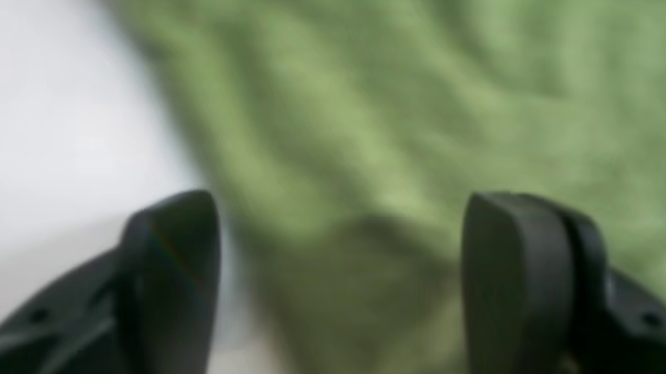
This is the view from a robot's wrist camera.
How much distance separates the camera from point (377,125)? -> ~12.8 cm
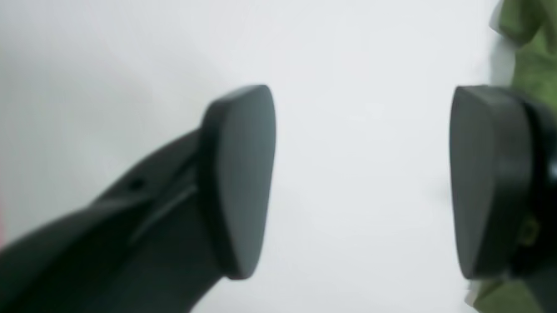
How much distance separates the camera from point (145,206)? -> ~7.9 cm
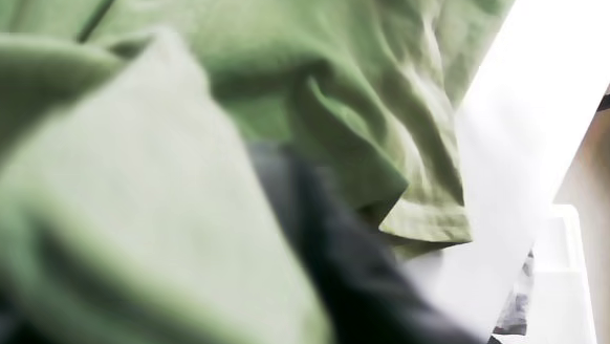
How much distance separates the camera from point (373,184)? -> ~25.3 cm
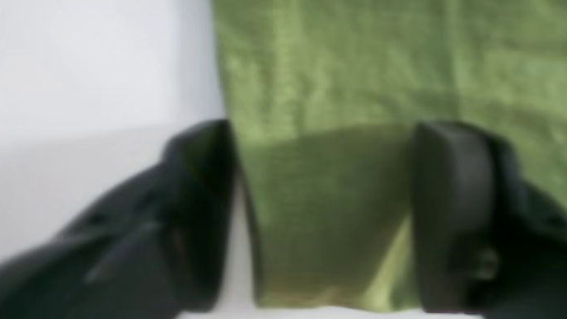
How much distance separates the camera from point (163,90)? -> ~11.2 cm
